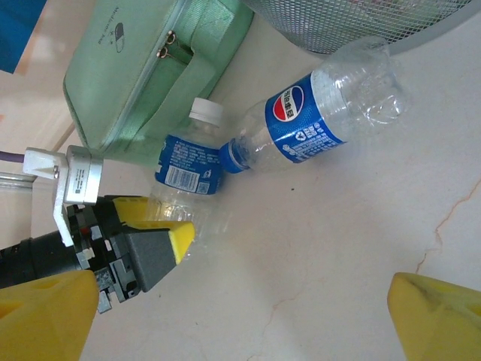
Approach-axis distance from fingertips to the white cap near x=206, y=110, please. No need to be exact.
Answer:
22 centimetres
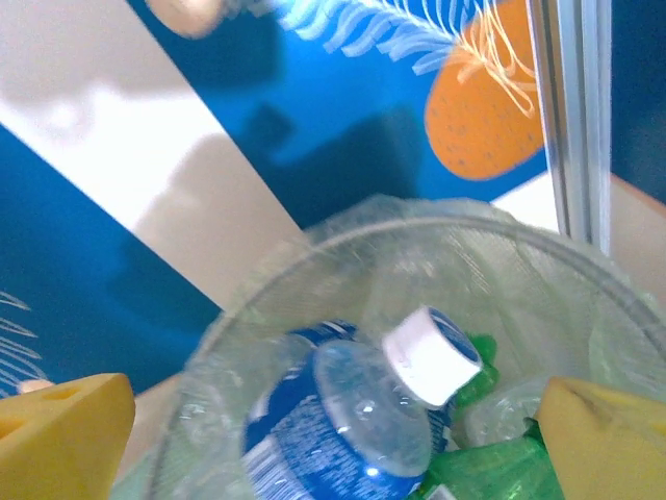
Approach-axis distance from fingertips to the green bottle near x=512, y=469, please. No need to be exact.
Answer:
3 centimetres
